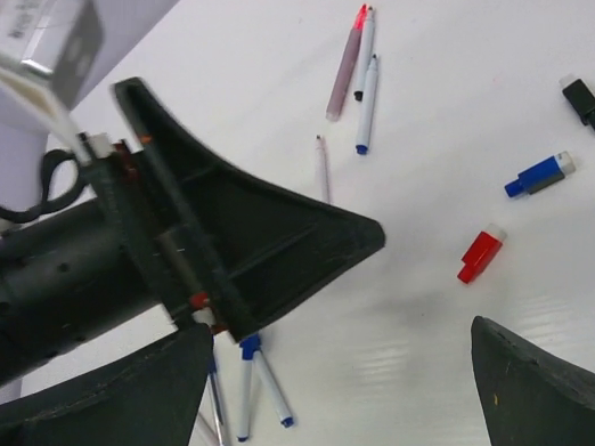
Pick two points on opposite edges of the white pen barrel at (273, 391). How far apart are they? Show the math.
True span ≈ 6.9 cm
Opposite edges: (255, 353), (289, 426)
Span in the image = √((289 - 255)² + (426 - 353)²) = 81 px
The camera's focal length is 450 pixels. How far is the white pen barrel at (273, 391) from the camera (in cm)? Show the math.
Depth = focal length × true span / span in the image = 450 × 6.9 / 81 = 38.3 cm
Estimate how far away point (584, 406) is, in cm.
7.7
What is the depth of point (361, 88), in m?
0.373
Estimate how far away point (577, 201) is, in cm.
26.1
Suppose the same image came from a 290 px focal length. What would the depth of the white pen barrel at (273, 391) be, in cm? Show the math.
Depth = focal length × true span / span in the image = 290 × 6.9 / 81 = 24.7 cm
